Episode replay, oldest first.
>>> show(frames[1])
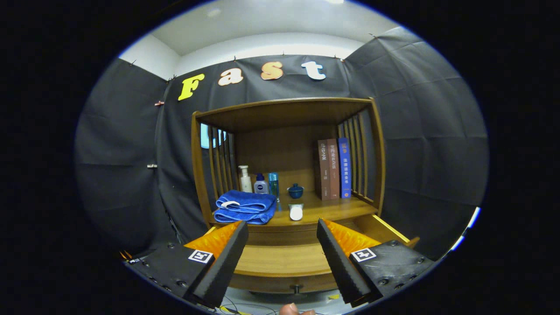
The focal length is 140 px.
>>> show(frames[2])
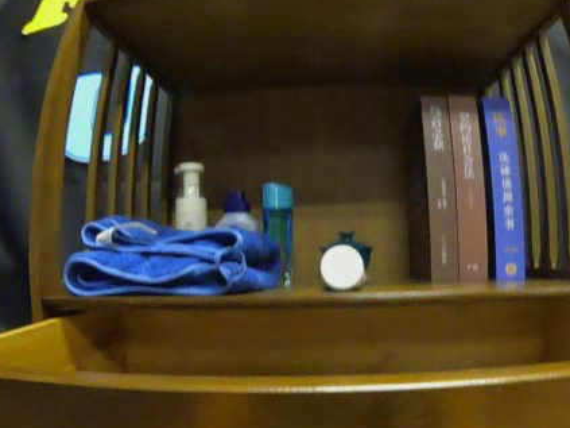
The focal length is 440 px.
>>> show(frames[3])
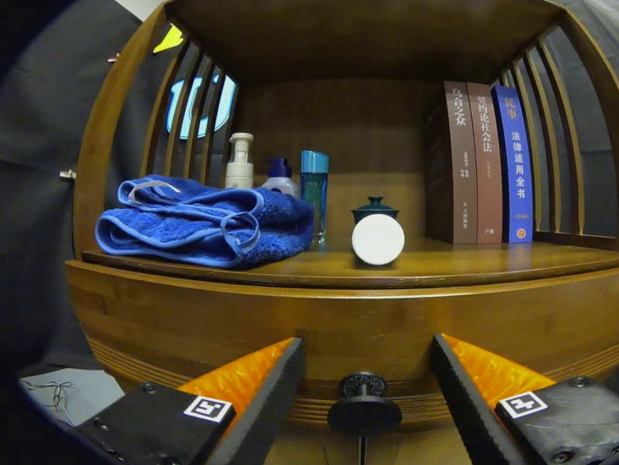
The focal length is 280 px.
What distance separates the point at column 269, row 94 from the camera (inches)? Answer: 20.3
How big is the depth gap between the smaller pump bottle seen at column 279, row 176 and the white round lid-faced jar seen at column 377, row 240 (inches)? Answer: 8.6
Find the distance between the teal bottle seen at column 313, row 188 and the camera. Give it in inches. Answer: 14.7
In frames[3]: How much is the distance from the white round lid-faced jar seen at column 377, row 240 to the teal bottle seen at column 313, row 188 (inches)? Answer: 7.9
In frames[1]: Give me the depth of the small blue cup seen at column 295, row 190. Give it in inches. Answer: 23.0
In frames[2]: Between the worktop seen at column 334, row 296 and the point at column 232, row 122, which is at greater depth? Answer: point at column 232, row 122
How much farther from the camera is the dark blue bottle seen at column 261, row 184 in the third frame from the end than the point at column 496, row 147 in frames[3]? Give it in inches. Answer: 11.9
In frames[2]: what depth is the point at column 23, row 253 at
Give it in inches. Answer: 40.7
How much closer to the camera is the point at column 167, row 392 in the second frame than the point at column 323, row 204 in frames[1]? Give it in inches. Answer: 14.2
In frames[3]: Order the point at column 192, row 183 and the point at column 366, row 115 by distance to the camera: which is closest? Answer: point at column 192, row 183
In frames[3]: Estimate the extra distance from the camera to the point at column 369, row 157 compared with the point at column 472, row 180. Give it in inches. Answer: 7.0
